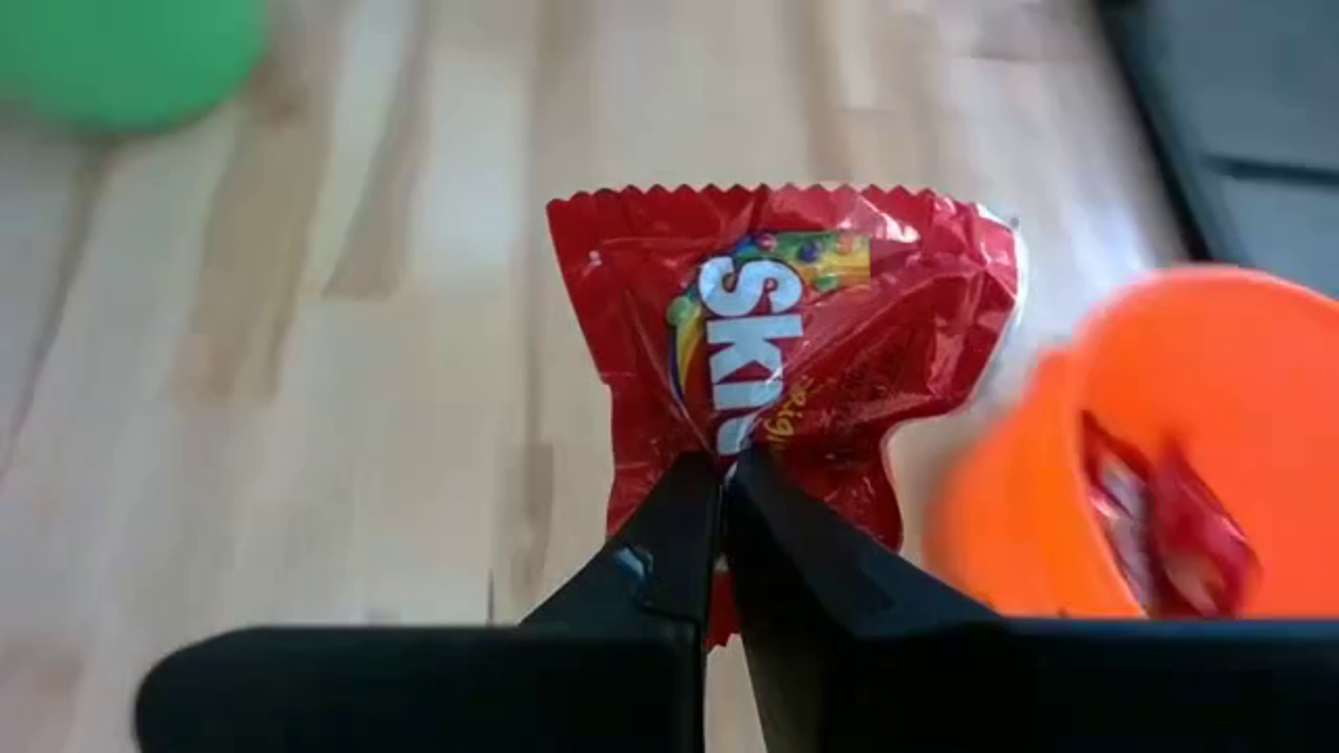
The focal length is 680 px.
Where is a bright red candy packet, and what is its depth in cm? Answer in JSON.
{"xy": [798, 310], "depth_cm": 10.3}
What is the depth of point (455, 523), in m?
0.262
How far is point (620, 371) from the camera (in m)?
0.108
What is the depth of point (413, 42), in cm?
35.1
